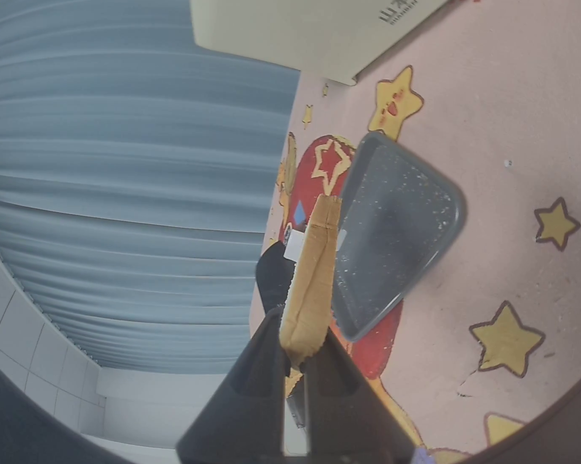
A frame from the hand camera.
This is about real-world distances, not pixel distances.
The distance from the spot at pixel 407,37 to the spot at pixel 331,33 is 60 millimetres.
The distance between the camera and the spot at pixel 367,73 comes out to 166 millimetres.
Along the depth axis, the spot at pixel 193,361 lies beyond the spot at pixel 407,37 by 2510 millimetres.
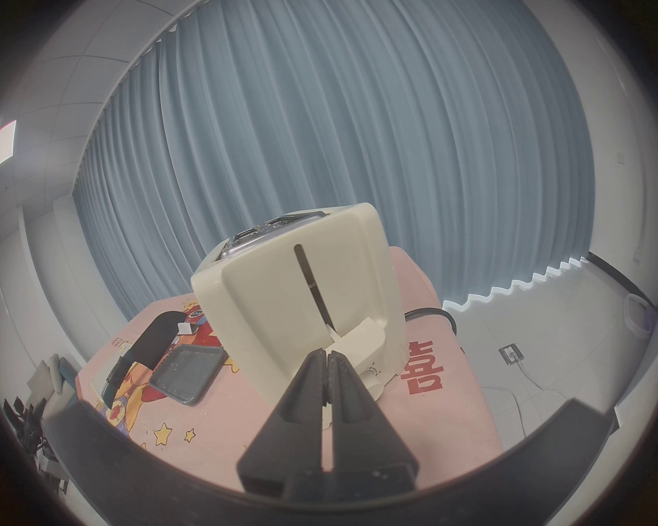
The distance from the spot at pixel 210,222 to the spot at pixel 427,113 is 1390 millimetres.
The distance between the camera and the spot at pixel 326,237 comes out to 91 millimetres.
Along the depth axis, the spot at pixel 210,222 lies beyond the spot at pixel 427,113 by 382 millimetres.
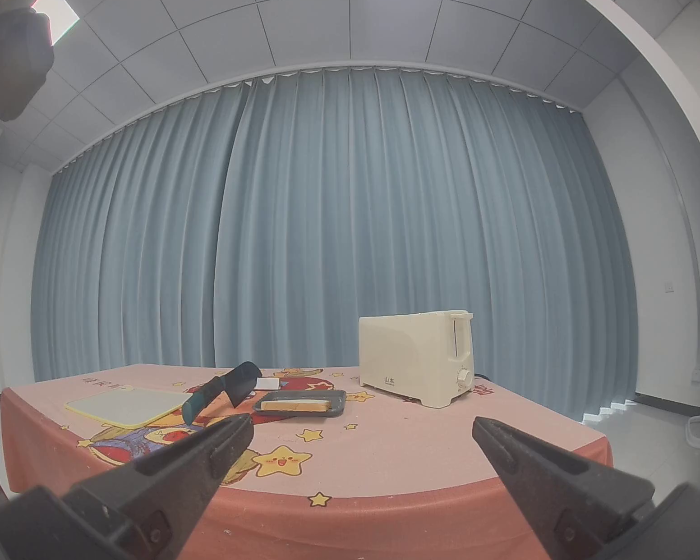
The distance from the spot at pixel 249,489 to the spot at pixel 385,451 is 155 millimetres.
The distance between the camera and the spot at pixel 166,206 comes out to 1377 millimetres.
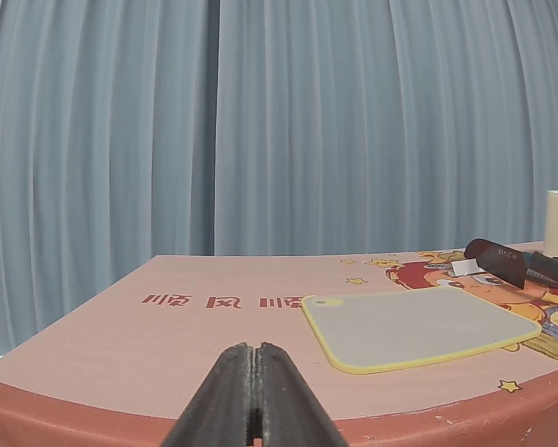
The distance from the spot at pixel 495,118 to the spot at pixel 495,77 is 211 millimetres.
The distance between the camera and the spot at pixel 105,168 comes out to 1150 millimetres.
